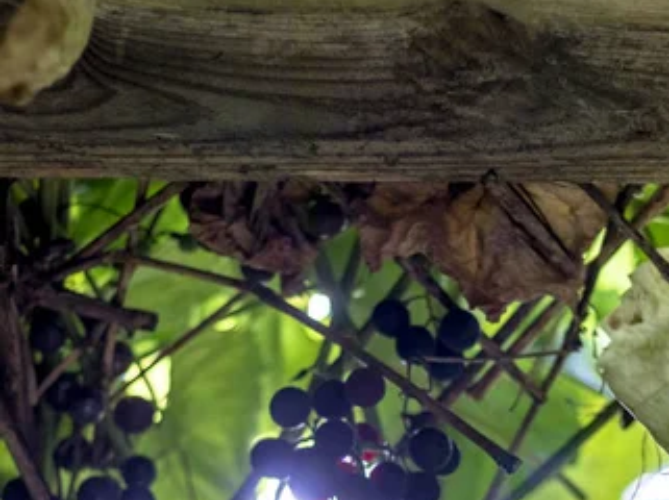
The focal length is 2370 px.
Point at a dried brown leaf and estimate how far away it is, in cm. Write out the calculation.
Pixel: (486, 236)
Opposite edges: (359, 221), (586, 246)
Apparent size = sqrt((586 - 359)^2 + (246 - 221)^2) = 228 px
Real size ≈ 8.2 cm
Distance = focal length * real size / apparent size = 2370 * 8.2 / 228 = 85.2 cm
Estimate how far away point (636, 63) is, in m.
0.720
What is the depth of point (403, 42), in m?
0.715
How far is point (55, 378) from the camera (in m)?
0.963
